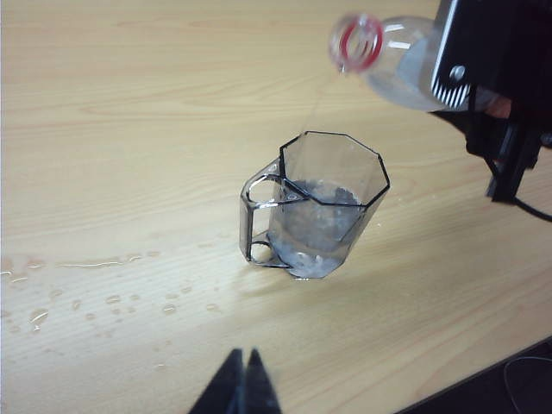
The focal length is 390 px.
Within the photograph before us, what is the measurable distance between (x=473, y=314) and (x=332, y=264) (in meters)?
0.134

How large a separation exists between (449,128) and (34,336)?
1.707 ft

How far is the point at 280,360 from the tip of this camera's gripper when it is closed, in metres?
0.201

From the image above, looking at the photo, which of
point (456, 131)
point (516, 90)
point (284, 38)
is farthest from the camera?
point (284, 38)

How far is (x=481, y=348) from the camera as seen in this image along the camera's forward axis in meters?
0.318

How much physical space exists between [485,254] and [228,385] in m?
0.371

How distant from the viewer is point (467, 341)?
32.0 cm

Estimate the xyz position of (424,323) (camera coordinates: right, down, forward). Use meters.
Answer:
(0.116, 0.095, 0.324)

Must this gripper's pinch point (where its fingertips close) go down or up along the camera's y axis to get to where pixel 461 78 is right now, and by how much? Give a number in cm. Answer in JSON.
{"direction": "up", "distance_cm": 11.7}

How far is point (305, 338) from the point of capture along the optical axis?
0.296 m

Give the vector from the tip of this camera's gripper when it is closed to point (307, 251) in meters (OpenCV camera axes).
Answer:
(0.028, -0.005, 0.204)

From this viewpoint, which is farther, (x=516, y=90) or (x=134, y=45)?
(x=134, y=45)

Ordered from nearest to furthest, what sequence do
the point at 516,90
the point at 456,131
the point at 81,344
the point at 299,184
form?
the point at 516,90, the point at 81,344, the point at 299,184, the point at 456,131

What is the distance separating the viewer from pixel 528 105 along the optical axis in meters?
0.243

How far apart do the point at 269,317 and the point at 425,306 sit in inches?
5.36

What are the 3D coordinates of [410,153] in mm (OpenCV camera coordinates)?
(157, -66, 482)

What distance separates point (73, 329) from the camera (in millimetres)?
270

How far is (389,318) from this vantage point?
321 millimetres

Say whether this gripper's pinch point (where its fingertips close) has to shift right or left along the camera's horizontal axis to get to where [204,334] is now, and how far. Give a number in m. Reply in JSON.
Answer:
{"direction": "left", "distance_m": 0.048}

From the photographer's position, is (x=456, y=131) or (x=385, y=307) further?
(x=456, y=131)

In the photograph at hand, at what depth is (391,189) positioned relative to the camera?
43.1 centimetres

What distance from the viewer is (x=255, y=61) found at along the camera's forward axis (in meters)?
0.569

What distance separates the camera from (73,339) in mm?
266

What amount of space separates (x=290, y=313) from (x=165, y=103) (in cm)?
29.6

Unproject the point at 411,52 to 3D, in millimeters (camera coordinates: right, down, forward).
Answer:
(84, -102, 258)

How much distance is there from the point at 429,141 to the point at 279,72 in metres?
0.228

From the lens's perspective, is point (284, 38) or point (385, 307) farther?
point (284, 38)
